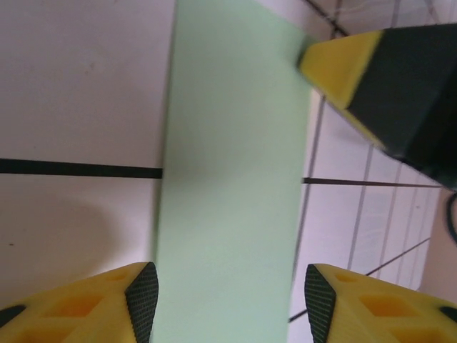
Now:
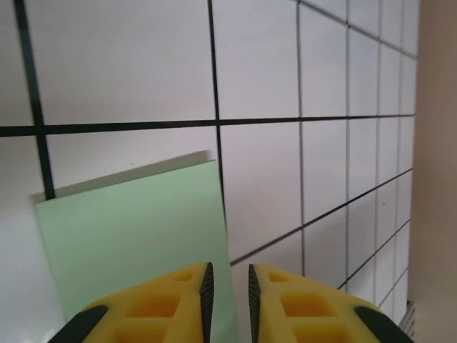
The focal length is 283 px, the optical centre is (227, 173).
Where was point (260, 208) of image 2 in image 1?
[342, 137]
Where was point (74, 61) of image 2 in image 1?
out of view
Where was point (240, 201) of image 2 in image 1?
[332, 118]
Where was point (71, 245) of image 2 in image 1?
[210, 59]
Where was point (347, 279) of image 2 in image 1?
[380, 266]
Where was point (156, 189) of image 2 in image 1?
[281, 54]
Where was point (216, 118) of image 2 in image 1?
[334, 19]
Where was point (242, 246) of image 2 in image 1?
[323, 167]
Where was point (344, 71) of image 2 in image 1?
hidden
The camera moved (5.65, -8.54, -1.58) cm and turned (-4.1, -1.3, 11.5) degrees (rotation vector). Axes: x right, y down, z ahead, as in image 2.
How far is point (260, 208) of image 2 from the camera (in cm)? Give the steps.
Match in image 1: (342, 137)
Lens distortion: small
Corrected for the turn = (342, 137) rotated by (4.1, 1.3, -11.5) degrees = (339, 92)
Shift in y = 92 − 208 = -116 px
Pixels from centre = 92 − 173 = -81 px
Depth = (focal length × move down − pixels from centre × move ahead) ÷ shift = (283 × (-8.54) − (-81) × (-1.58)) ÷ (-116) = (-2416.82 − 127.98) ÷ (-116) = -2544.8 ÷ (-116) = 21.9 cm
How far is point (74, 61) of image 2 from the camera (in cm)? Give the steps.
Match in image 1: out of view, so can't triangulate
Depth by eye ≈ 12.3 cm
